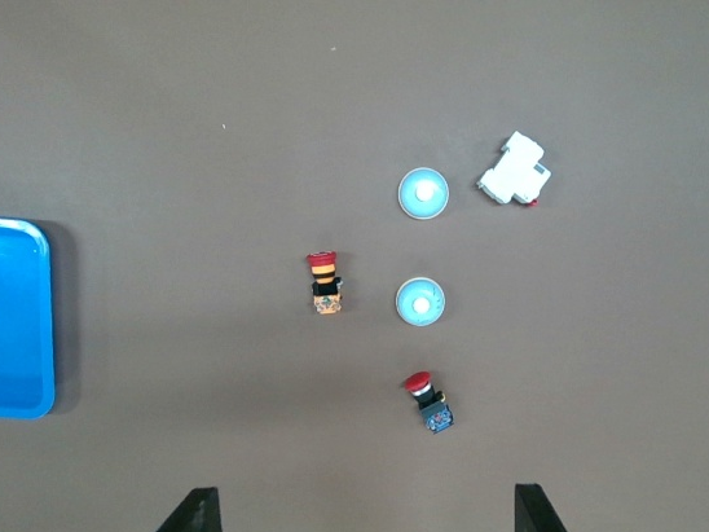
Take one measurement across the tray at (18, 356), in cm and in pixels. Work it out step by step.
Actual size ≈ 26.1 cm
Opposite edges: (18, 220), (18, 417)
Apparent size = 417 - 220 = 197 px
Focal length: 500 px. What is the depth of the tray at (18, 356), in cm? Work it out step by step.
Depth = focal length × actual size / apparent size = 500 × 26.1 / 197 = 66.2 cm
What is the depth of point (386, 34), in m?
0.613
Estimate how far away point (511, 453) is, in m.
0.708
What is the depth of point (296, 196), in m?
0.647
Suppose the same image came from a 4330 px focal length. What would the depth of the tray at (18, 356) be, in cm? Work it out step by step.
Depth = focal length × actual size / apparent size = 4330 × 26.1 / 197 = 573.7 cm
